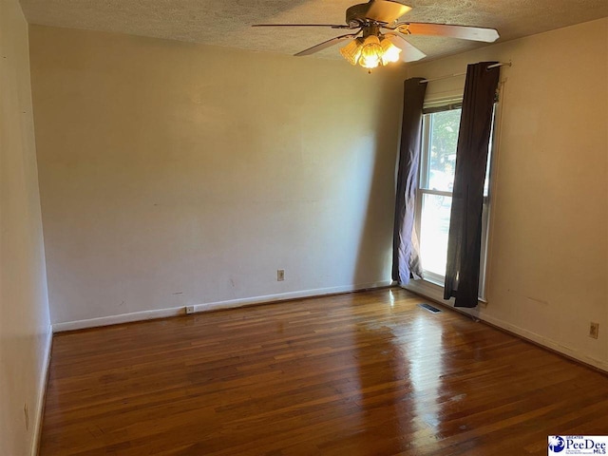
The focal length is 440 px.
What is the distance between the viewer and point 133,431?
90.4 inches

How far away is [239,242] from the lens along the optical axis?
13.5ft

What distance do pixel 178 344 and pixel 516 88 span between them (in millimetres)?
3265

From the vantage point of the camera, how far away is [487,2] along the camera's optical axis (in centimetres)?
260

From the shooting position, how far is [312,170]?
430 cm

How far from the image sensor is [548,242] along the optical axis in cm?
328

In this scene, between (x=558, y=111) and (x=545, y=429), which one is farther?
(x=558, y=111)

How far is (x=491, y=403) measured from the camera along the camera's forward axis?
102 inches

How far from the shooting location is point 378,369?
2994mm

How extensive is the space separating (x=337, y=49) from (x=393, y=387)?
2739mm

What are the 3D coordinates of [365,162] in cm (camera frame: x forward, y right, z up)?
(454, 63, 67)

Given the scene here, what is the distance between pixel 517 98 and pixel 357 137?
151 cm

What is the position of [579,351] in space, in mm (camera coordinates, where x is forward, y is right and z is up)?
(3117, 1939, -864)

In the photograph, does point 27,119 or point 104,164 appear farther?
point 104,164

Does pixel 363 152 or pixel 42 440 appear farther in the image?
pixel 363 152

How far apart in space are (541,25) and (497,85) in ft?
1.91

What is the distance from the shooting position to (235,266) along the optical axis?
13.5 ft

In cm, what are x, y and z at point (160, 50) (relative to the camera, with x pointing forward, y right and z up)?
(356, -115, 142)

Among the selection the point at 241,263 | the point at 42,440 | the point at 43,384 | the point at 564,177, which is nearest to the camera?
the point at 42,440

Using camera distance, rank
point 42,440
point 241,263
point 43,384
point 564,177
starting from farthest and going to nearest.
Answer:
point 241,263 > point 564,177 > point 43,384 > point 42,440

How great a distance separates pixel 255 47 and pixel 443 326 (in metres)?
2.86

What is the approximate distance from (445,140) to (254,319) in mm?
2457

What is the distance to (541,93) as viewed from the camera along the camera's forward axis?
10.7ft
